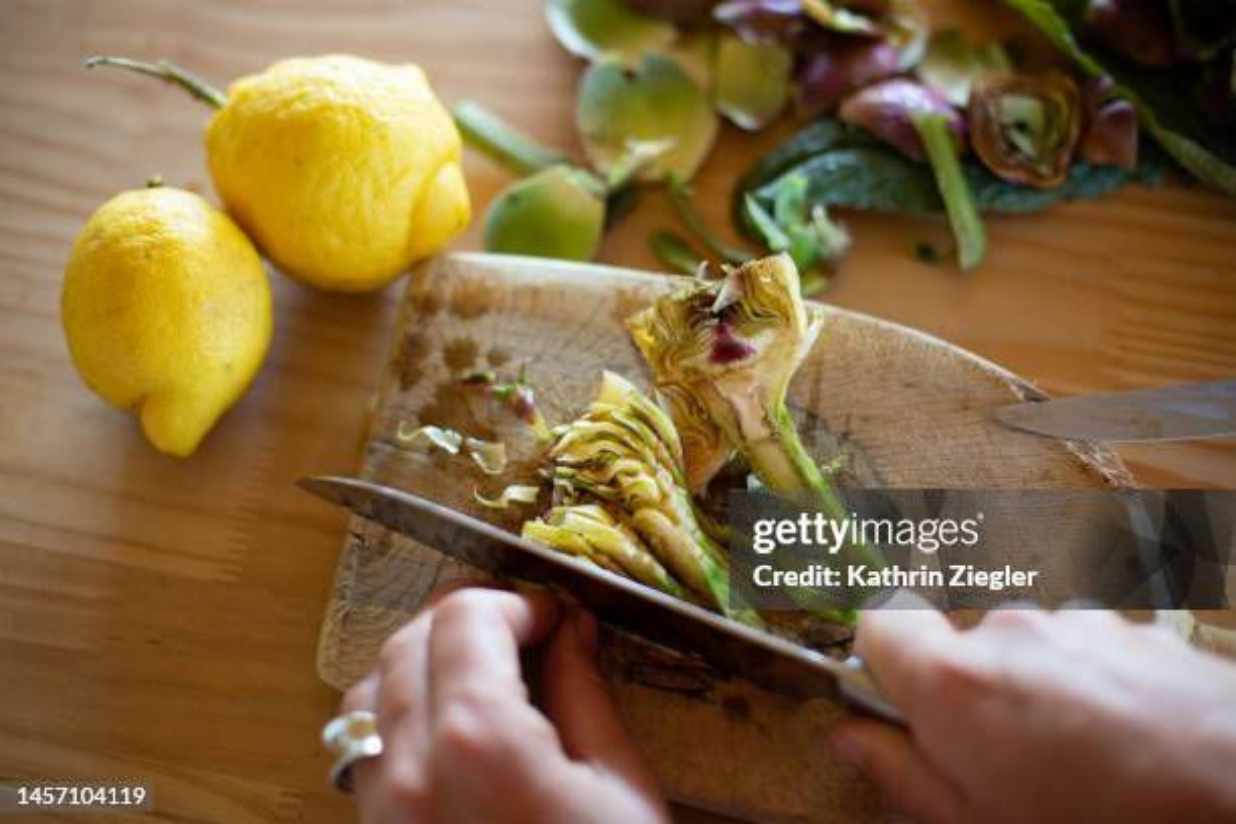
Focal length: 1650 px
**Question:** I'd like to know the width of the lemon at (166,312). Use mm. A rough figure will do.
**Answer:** 67 millimeters.

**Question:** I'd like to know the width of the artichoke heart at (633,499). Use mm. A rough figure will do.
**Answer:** 46 millimeters.

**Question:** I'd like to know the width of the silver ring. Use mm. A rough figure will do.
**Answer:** 24 millimeters.

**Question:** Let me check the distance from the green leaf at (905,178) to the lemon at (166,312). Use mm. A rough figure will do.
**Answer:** 274 millimeters.

